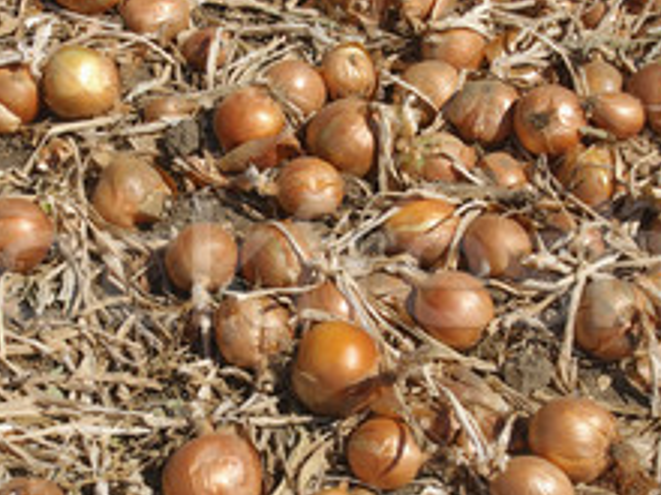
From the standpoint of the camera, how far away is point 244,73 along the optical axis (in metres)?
4.00

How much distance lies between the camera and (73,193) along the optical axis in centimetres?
371

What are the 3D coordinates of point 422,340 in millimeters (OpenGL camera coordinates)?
(235, -242, -3391)

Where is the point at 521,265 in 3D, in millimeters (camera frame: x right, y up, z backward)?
(509, -49, -3534)

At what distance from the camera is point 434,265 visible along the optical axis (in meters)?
3.58

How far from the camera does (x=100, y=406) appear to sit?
3303 mm

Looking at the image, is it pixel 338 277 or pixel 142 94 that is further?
pixel 142 94

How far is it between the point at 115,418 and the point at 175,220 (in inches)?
27.5

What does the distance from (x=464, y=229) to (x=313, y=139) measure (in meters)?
0.52

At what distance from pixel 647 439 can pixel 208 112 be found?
1581 millimetres

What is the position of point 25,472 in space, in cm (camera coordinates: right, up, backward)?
(-75, -55, -314)

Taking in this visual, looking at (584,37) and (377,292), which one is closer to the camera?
(377,292)

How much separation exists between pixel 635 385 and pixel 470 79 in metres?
1.11

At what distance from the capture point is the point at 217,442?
123 inches

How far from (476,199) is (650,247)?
49cm

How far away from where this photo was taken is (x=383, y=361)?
10.5ft

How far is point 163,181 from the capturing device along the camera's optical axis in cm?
373

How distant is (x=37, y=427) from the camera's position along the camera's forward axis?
10.6 ft

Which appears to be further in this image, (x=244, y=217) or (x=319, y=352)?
(x=244, y=217)

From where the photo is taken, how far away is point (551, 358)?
11.4ft

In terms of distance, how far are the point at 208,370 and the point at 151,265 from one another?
16.4 inches
